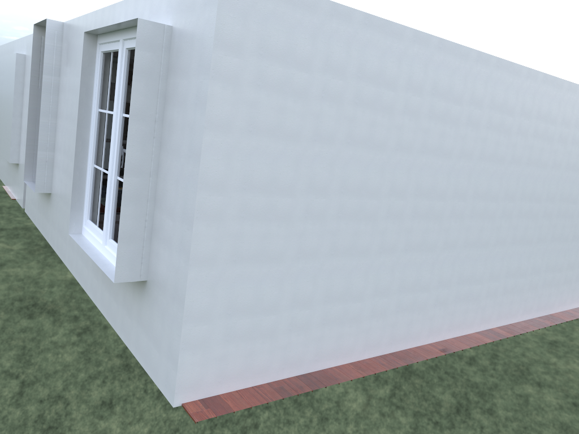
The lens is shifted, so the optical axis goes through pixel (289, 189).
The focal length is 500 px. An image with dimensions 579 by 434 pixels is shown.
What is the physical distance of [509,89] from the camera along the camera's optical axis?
5.24 metres

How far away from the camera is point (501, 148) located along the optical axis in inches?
211

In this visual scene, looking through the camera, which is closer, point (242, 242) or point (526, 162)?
point (242, 242)

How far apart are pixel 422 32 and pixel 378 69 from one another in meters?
0.61

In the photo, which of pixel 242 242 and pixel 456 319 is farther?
pixel 456 319

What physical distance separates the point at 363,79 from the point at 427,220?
161 cm

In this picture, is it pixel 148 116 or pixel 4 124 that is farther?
pixel 4 124

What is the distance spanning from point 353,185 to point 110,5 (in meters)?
3.06

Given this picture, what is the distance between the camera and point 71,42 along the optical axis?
20.6ft

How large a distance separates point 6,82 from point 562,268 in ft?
33.6

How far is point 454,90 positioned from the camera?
15.5ft

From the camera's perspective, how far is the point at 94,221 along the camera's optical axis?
516cm

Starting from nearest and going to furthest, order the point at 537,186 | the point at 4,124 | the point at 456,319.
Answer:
the point at 456,319 → the point at 537,186 → the point at 4,124

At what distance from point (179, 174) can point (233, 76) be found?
801 millimetres

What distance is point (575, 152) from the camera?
635cm

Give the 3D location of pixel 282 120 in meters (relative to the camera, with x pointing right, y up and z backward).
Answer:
(-0.05, 0.50, -3.63)

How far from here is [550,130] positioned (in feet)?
19.3

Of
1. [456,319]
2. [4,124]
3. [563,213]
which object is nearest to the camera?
[456,319]

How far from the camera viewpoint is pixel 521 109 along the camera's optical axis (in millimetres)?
5436

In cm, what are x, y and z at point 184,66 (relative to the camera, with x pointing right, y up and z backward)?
(-74, 87, -355)

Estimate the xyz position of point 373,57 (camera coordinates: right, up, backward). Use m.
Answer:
(0.68, 1.06, -4.04)

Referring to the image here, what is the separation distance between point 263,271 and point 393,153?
1.57m

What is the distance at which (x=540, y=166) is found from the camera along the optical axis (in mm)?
5898
